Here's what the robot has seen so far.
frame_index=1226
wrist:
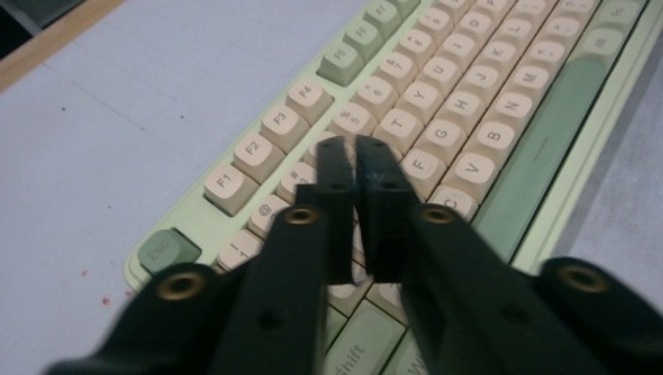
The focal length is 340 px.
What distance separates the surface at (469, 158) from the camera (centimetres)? 13.9 cm
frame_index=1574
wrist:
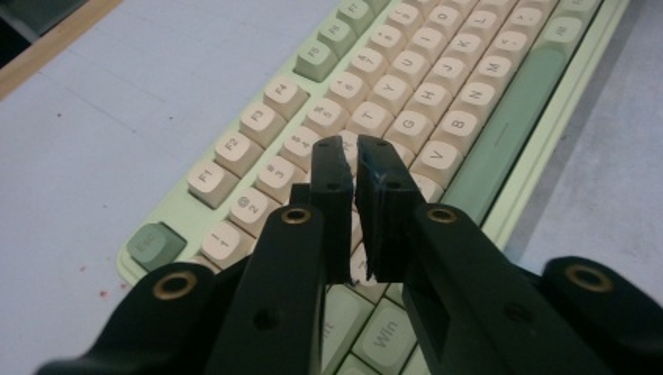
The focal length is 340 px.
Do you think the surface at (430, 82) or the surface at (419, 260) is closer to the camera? The surface at (419, 260)
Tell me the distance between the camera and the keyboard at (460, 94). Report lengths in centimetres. 15.8 cm
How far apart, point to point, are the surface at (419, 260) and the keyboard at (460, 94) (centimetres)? 10.9 cm
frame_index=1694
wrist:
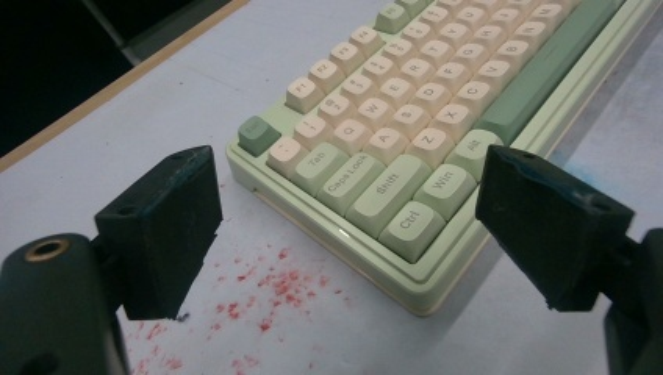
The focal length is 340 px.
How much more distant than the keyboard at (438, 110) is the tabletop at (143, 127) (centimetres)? 13.3 cm
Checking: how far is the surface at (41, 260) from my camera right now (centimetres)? 6.2 cm
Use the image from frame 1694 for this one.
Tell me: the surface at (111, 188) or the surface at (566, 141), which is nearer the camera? The surface at (566, 141)
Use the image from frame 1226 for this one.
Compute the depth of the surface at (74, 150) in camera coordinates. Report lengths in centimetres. 22.8 cm
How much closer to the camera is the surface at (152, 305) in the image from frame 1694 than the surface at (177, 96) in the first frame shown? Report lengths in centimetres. 16.5 cm
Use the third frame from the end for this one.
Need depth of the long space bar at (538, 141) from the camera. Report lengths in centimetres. 13.9 cm
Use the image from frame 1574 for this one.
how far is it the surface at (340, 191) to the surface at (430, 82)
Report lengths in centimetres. 11.1 cm
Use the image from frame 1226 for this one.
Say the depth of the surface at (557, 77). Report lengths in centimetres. 15.8 cm
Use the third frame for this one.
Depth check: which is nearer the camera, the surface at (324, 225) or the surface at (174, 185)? The surface at (174, 185)
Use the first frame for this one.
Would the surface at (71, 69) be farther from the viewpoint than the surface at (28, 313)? Yes
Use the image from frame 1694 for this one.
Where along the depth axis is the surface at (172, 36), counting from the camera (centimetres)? 150.8 cm
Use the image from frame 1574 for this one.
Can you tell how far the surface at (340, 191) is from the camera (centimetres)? 8.1 cm
